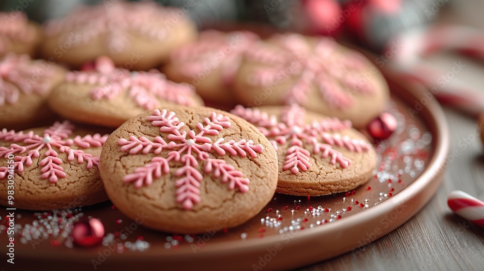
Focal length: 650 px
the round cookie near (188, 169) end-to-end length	7 cm
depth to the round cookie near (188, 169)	26 cm
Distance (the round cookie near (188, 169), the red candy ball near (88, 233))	4 cm
